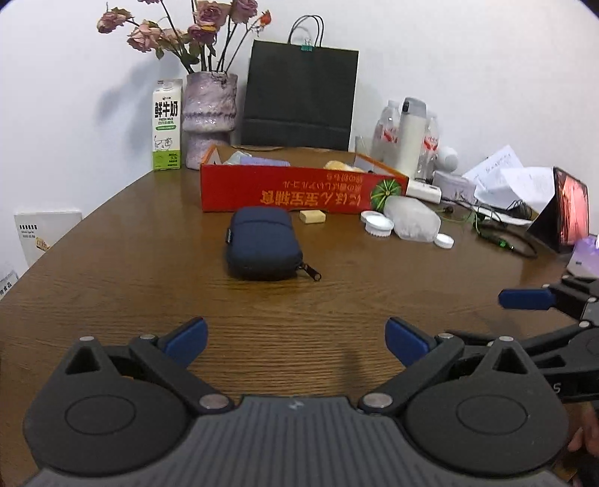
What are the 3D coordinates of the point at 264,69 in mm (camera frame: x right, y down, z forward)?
(-75, -420, 545)

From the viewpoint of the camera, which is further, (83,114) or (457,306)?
(83,114)

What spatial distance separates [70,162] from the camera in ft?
2.180

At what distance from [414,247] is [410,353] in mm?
280

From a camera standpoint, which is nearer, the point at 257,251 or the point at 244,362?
the point at 244,362

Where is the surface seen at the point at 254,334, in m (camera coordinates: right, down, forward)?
(-0.032, 0.062, 0.201)

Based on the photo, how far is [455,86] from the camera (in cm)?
66.8

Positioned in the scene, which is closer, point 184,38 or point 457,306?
point 457,306

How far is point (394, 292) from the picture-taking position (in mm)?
264

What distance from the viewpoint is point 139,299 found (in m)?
0.216

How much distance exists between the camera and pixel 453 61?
0.626 m

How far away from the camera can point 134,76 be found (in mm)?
585

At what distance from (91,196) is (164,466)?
3.234 feet

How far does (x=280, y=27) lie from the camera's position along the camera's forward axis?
57.4cm

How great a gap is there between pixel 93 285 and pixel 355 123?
2.416 ft

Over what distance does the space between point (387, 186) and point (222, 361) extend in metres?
0.369

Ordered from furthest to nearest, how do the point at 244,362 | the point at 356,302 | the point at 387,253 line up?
the point at 387,253, the point at 356,302, the point at 244,362

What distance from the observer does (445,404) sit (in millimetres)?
53

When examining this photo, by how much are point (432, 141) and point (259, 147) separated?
0.500m

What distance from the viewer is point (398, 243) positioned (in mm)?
366

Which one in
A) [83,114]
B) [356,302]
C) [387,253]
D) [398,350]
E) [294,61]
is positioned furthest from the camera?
[83,114]

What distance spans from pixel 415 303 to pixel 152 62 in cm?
84.6

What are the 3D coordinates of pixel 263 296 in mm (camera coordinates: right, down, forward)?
(-30, 40, 242)
